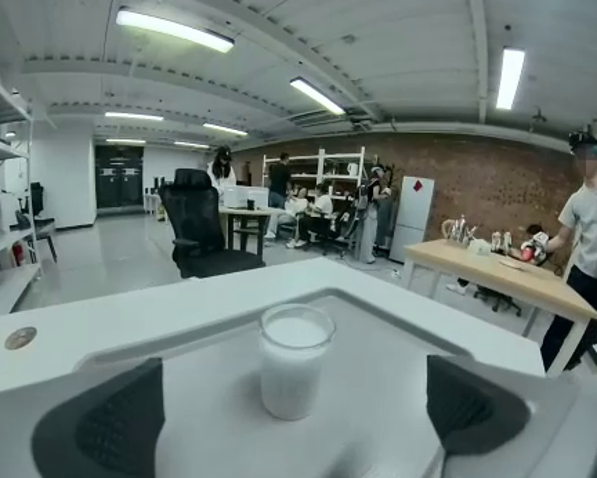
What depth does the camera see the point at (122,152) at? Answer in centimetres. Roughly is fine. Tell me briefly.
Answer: The camera is separated from the point at (122,152) by 418cm.
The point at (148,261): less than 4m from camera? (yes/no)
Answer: yes
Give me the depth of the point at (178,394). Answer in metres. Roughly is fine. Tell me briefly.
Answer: The depth of the point at (178,394) is 0.12m.
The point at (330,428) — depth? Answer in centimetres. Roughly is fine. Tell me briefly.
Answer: The point at (330,428) appears at a camera distance of 11cm.
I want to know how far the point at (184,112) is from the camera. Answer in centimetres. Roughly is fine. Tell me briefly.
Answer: The depth of the point at (184,112) is 390cm.
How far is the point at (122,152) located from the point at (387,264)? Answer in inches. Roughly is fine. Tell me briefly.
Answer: The distance separating the point at (122,152) and the point at (387,264) is roughly 250in.
